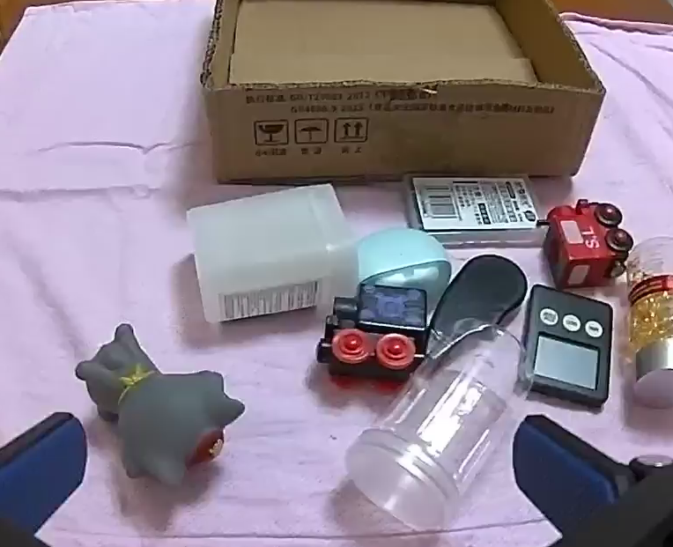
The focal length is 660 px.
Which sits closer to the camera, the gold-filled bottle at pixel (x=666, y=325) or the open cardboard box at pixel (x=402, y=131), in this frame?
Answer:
the gold-filled bottle
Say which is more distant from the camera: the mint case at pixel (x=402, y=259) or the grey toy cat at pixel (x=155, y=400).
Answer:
the mint case
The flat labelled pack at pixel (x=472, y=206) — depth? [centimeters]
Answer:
40.1 centimeters
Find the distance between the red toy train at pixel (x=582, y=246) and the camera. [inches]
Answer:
14.3 inches
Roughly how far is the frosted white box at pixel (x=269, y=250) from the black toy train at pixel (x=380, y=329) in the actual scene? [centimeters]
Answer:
6.8 centimeters
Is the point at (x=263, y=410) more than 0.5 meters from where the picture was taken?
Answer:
no
